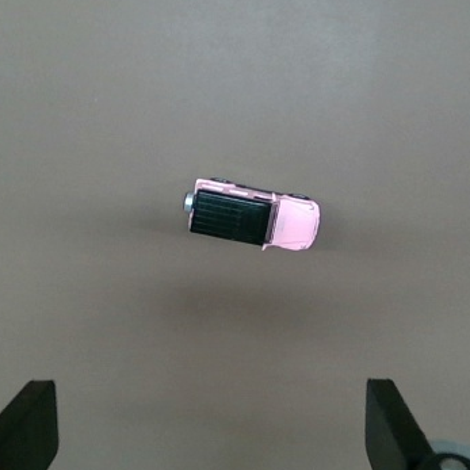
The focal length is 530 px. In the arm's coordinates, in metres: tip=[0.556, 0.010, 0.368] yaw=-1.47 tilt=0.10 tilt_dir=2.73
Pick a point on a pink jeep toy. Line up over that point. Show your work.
Pink jeep toy: pixel (230, 211)
Where the gripper would land: (250, 201)
Offset right in the picture ≈ -0.017 m
Offset up in the picture ≈ -0.008 m
Picture right, in the arm's axes = (cos(yaw), sin(yaw)) = (cos(-1.47), sin(-1.47)) = (0.101, -0.995)
Picture up, in the arm's axes = (-sin(yaw), cos(yaw)) = (0.995, 0.101)
Move = offset right × picture right + offset up × picture up = -0.017 × (0.101, -0.995) + (-0.008) × (0.995, 0.101) = (-0.010, 0.016) m
Goal = tip + move = (0.556, 0.010) + (-0.010, 0.016) = (0.546, 0.026) m
Distance to move = √((-0.010)² + 0.016²) = 0.019 m
Lined up before the move (within 0.02 m)? 0.019 < 0.02, so yes
